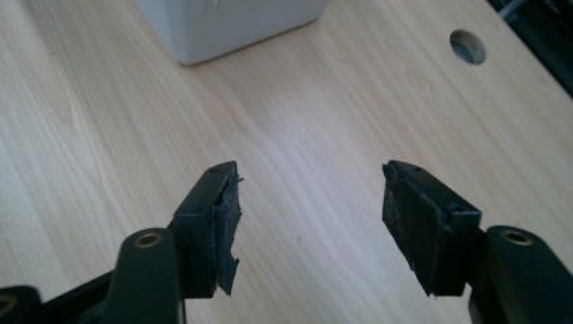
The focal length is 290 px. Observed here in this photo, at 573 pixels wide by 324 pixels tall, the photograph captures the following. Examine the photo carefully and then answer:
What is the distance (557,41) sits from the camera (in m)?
1.416

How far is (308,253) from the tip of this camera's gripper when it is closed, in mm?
126

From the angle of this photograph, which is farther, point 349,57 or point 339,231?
point 349,57

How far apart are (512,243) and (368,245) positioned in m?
0.178

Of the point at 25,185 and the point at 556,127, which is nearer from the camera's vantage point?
the point at 25,185

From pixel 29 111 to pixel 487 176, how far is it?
391mm

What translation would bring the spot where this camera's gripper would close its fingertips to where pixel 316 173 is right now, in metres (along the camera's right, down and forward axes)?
(0.017, 0.003, 0.131)

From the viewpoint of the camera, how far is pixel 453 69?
0.323 m

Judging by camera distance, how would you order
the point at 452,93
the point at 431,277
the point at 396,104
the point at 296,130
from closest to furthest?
the point at 431,277, the point at 296,130, the point at 396,104, the point at 452,93

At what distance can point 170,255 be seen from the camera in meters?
0.061

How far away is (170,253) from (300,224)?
0.171 metres

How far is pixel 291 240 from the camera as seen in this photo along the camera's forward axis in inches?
8.71

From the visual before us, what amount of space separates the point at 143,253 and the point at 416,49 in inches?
13.44

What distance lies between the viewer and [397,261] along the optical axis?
23.6 cm

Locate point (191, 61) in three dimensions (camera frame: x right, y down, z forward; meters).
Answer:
(-0.076, -0.081, 0.235)

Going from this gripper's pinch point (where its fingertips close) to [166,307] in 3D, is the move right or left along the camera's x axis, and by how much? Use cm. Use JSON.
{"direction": "left", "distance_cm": 2.9}

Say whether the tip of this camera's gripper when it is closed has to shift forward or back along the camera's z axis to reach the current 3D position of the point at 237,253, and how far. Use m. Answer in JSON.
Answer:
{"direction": "forward", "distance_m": 0.097}

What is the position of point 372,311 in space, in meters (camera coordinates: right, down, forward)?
(0.065, 0.112, 0.219)

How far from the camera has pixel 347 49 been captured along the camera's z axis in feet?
0.969

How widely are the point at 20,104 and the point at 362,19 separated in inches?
12.28

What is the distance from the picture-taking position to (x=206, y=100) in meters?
0.241

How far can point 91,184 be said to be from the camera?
201mm

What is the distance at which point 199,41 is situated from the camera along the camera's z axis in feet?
0.716

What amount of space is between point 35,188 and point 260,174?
150 mm

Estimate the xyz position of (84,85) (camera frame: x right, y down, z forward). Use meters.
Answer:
(-0.153, -0.058, 0.221)

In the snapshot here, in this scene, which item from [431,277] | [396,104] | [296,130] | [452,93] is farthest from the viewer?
[452,93]

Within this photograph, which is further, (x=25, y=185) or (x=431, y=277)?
(x=25, y=185)
